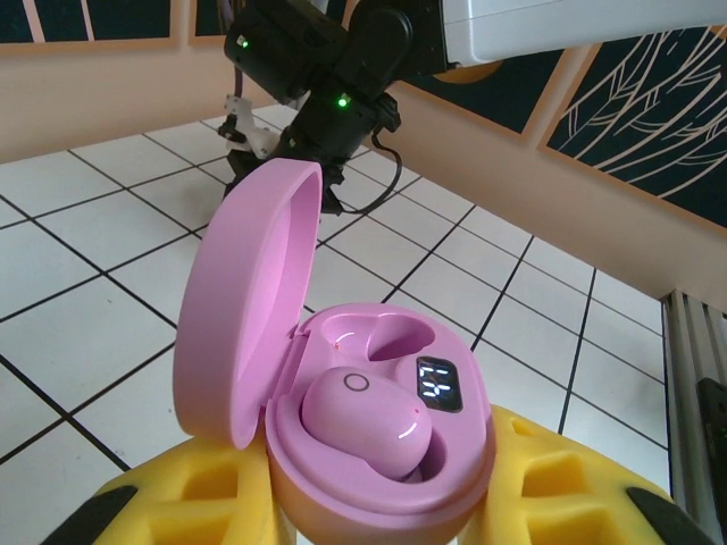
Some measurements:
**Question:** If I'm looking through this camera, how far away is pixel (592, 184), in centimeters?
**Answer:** 67.9 cm.

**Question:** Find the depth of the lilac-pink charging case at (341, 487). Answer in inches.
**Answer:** 2.4 in.

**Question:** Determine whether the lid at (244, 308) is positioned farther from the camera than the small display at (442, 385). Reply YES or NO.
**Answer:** NO.

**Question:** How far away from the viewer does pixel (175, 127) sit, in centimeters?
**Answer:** 62.8 cm.

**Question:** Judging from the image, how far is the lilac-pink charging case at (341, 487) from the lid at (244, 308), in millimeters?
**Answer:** 28 mm.

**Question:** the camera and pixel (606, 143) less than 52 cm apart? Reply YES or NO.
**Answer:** NO.

